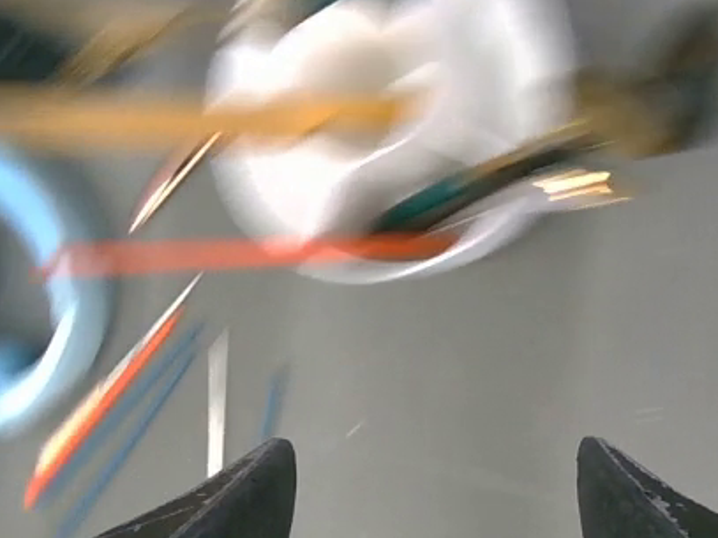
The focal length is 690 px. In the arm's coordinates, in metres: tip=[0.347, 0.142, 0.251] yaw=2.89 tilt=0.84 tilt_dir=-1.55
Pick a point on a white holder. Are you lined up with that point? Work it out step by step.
White holder: at (473, 37)
Going straight down, the gripper lands at: (564, 363)
Offset right in the picture ≈ -0.029 m
Offset up in the picture ≈ 0.142 m
Picture right, in the arm's axes = (cos(yaw), sin(yaw)) = (cos(2.89), sin(2.89)) = (-0.969, 0.249)
Picture up, in the arm's axes = (-sin(yaw), cos(yaw)) = (-0.249, -0.969)
Move = offset right × picture right + offset up × picture up = -0.029 × (-0.969, 0.249) + 0.142 × (-0.249, -0.969) = (-0.007, -0.145) m
Target = tip + move = (0.347, 0.142) + (-0.007, -0.145) = (0.340, -0.003) m
Length of the move = √((-0.007)² + (-0.145)²) = 0.145 m
Lined up (within 0.02 m)? 0.145 ≥ 0.02, so no
